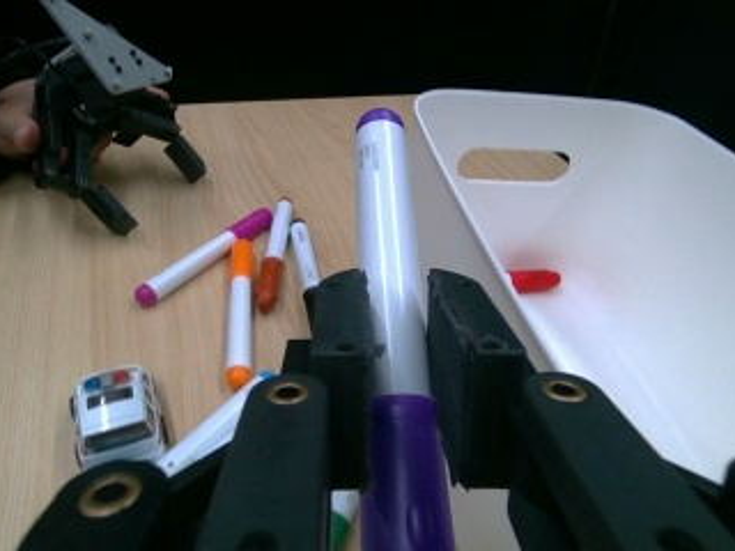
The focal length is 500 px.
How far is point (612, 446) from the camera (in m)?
0.057
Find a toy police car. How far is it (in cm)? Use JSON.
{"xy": [115, 407], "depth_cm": 23.9}
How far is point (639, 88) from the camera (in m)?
1.401
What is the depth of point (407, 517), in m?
0.077
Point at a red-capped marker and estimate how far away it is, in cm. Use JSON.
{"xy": [531, 281], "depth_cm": 38.2}
